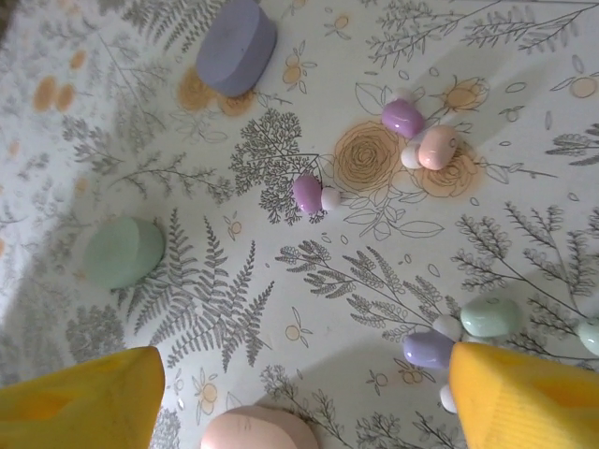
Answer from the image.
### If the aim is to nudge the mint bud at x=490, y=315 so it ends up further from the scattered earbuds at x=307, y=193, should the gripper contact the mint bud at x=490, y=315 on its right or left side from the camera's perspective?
Left

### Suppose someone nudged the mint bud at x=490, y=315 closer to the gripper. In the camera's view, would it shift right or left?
Left

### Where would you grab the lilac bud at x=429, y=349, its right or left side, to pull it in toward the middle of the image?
Left

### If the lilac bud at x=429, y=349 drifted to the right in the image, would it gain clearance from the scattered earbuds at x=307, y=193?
Yes

